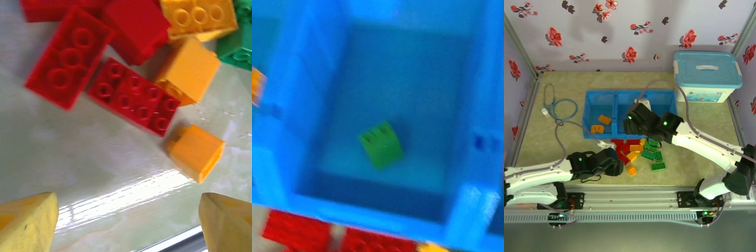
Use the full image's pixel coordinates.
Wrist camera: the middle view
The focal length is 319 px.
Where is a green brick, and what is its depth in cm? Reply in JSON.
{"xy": [381, 145], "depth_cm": 29.7}
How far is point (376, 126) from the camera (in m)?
0.332
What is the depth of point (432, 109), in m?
0.326
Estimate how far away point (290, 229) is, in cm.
30.0
